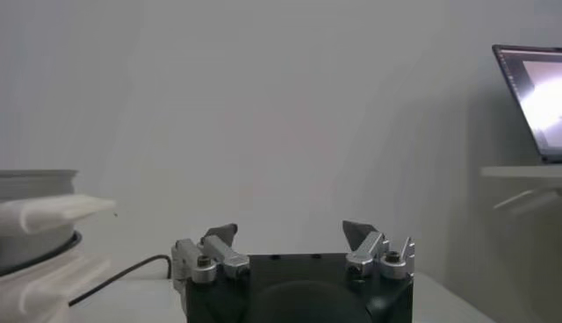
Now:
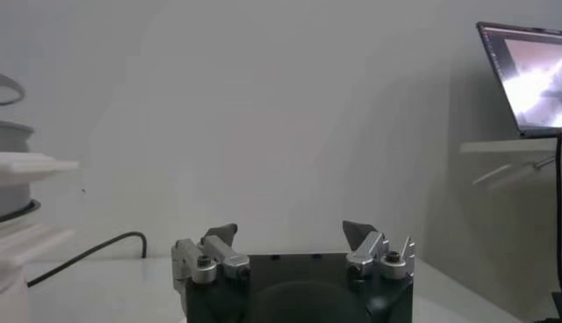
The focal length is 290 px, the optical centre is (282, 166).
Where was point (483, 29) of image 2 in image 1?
[499, 52]
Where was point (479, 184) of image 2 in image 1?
[501, 209]
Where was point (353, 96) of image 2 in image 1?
[368, 121]
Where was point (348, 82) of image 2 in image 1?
[363, 108]
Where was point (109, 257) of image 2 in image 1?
[138, 278]
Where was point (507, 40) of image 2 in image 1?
[525, 62]
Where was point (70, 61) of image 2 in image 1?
[107, 98]
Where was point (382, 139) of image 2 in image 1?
[399, 164]
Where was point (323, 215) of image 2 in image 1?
[341, 239]
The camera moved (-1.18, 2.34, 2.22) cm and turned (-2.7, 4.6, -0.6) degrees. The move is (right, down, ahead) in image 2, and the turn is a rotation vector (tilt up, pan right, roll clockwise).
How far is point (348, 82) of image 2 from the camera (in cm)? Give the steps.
Same point in image 1: (363, 108)
Lens distortion: small
Without the rotation = (363, 108) rotated by (2.7, -4.6, 0.6) degrees = (340, 96)
Shift in y = 96 - 82 = 14 px
Pixels from centre = 96 - 166 = -70 px
Depth = (focal length × move down - pixels from centre × move ahead) / shift = (290 × 2.34 - (-70) × 2.22) / 14 = (678.6 - (-155.4)) / 14 = 834 / 14 = 59.6 cm
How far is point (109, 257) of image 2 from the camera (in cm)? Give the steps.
Same point in image 1: (138, 278)
Lens distortion: small
Without the rotation = (138, 278) rotated by (2.7, -4.6, 0.6) degrees = (109, 265)
Shift in y = 265 - 257 = 8 px, too small to triangulate
Depth ≈ 53.0 cm
